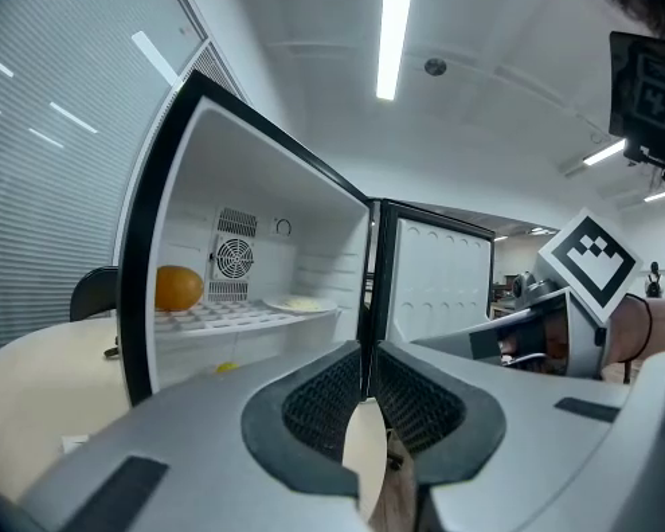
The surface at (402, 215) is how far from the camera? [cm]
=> about 43.1cm
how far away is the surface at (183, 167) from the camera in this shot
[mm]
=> about 258mm
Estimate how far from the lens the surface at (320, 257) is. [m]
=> about 0.505m
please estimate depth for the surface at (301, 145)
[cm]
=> about 25.9cm
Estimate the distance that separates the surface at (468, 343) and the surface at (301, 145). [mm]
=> about 299mm
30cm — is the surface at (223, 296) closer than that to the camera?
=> no
